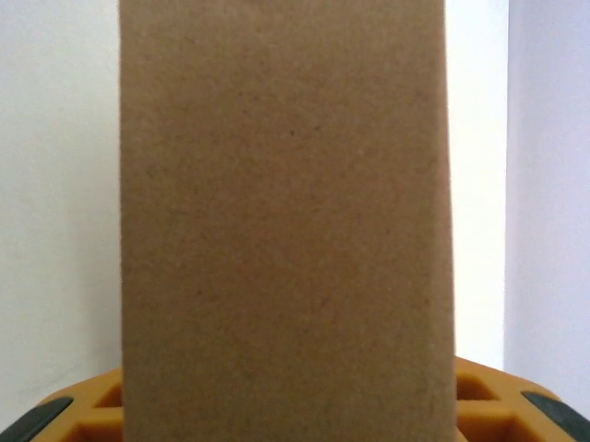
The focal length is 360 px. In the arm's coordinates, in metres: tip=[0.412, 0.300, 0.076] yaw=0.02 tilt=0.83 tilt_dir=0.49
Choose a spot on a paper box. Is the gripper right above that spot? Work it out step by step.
Paper box: at (287, 203)
Going straight down, the gripper lands at: (196, 305)
Offset right in the picture ≈ -0.030 m (measured parallel to the ground, though from here the point appears right of the landing spot)
Offset up in the picture ≈ 0.044 m
Picture right, in the arm's axes = (cos(yaw), sin(yaw)) = (cos(0.02), sin(0.02)) = (1.000, 0.020)
Picture up, in the arm's axes = (-sin(yaw), cos(yaw)) = (-0.020, 1.000)
Move = offset right × picture right + offset up × picture up = -0.030 × (1.000, 0.020) + 0.044 × (-0.020, 1.000) = (-0.031, 0.043) m
Goal = tip + move = (0.412, 0.300) + (-0.031, 0.043) = (0.381, 0.343) m
Length of the move = √((-0.031)² + 0.043²) = 0.053 m
Lined up (within 0.02 m)? 0.053 ≥ 0.02, so no
